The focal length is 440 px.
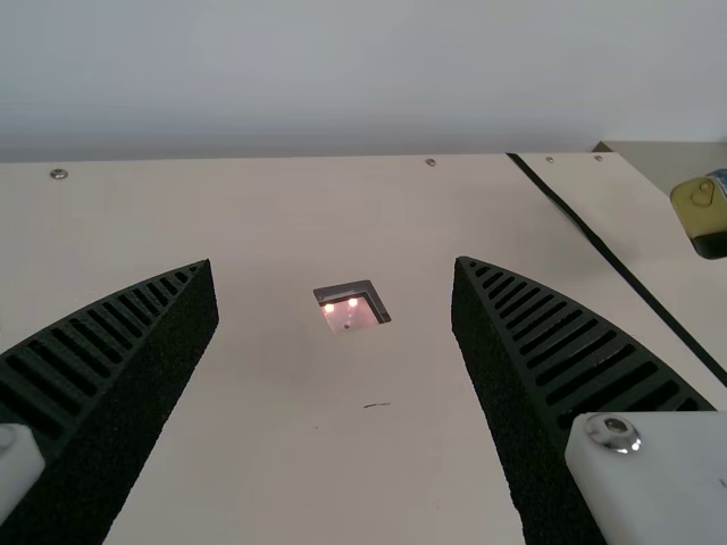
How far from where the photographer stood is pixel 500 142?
77.3cm

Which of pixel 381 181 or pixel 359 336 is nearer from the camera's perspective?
pixel 359 336

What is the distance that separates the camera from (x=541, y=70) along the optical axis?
69.2 centimetres

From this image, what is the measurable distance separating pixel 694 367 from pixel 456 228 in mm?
311

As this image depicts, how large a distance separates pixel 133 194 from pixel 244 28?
206 mm

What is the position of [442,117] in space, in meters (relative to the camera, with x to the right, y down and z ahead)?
(0.121, -0.226, 0.676)

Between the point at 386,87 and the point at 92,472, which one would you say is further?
the point at 386,87

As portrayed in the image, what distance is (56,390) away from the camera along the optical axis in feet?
0.257

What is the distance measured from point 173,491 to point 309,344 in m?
0.144

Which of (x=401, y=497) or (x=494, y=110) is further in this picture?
(x=494, y=110)

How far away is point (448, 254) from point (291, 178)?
0.660 feet

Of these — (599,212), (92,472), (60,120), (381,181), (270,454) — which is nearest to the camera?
(92,472)

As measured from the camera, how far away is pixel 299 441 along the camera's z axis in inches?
12.56

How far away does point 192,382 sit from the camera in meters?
0.324

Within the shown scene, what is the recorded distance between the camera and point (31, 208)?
15.20 inches

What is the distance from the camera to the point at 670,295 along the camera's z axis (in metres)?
0.579

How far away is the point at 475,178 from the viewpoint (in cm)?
63.3

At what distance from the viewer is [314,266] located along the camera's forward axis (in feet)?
1.428

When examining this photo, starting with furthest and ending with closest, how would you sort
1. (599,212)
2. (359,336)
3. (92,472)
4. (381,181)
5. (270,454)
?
(599,212) → (381,181) → (359,336) → (270,454) → (92,472)

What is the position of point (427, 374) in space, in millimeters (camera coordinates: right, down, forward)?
(56, 96, 390)

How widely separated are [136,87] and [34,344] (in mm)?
446

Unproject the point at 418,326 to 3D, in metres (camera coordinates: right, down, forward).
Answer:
(0.052, 0.058, 0.422)

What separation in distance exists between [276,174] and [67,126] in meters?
0.215
